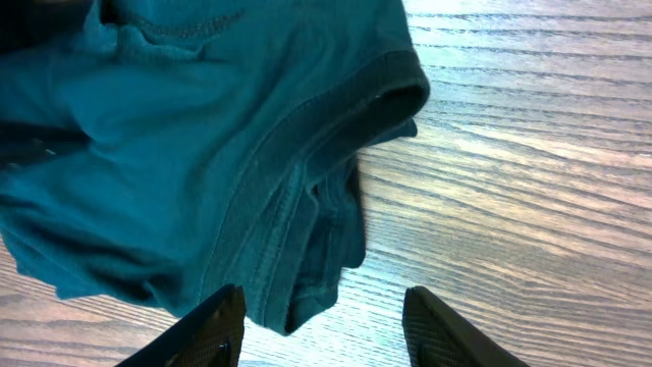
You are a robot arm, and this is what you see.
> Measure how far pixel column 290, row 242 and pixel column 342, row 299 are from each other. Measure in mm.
48 mm
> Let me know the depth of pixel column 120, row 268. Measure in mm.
198 mm
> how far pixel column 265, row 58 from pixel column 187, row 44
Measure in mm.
42 mm
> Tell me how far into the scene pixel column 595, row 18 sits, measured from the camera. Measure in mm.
144 mm
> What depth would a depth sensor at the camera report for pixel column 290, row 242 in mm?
176 mm
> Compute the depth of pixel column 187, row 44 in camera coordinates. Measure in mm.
170 mm
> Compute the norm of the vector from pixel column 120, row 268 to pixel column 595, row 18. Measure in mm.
277 mm
